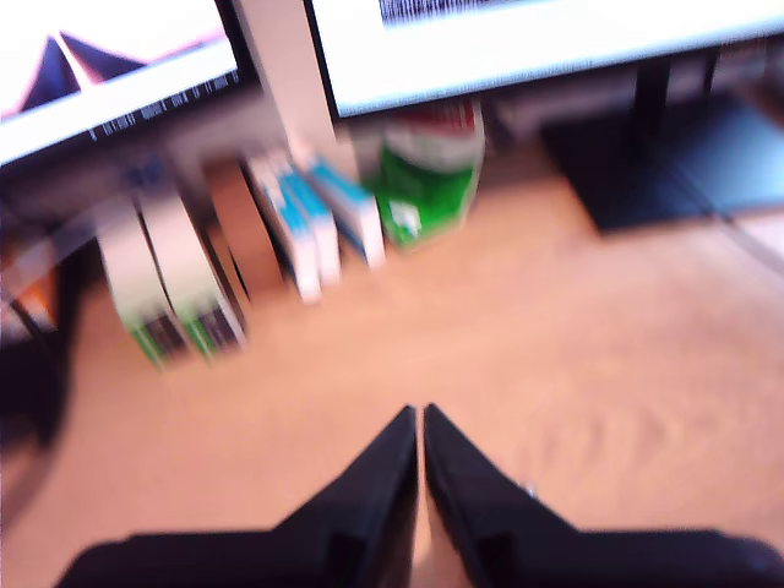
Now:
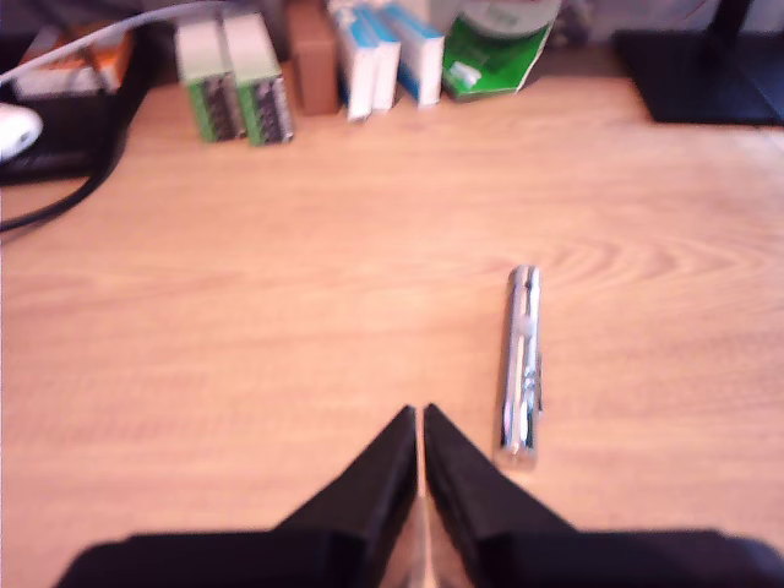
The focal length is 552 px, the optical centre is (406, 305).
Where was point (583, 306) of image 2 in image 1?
[588, 517]
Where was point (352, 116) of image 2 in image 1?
[304, 298]
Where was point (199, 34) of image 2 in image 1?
[124, 250]
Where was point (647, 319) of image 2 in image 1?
[654, 520]
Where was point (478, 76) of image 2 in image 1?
[417, 214]
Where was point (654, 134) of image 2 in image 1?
[606, 252]
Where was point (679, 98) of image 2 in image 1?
[620, 201]
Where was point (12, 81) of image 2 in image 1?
out of view
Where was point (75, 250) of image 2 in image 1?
[54, 558]
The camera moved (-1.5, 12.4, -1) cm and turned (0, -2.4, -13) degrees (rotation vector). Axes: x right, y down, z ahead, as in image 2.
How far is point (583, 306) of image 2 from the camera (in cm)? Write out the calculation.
In image 1: (588, 517)
Lens distortion: small
With the camera's turn undone = (588, 517) rotated by (0, 2.4, 13) degrees = (560, 558)
Shift in y = 558 - 306 = 252 px
Pixels from centre = 558 - 305 = 253 px
Depth = (focal length * move down - pixels from centre * move ahead) / shift = (552 * 12.4 - 253 * (-1)) / 252 = (6844.8 - (-253)) / 252 = 7097.8 / 252 = 28.2 cm
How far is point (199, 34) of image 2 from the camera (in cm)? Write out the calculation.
In image 1: (124, 250)
Lens distortion: small
With the camera's turn undone = (124, 250) rotated by (0, 2.4, 13) degrees = (171, 193)
Shift in y = 193 - 34 = 159 px
Pixels from centre = 193 - 305 = -112 px
Depth = (focal length * move down - pixels from centre * move ahead) / shift = (552 * 12.4 - (-112) * (-1)) / 159 = (6844.8 - 112) / 159 = 6732.8 / 159 = 42.3 cm
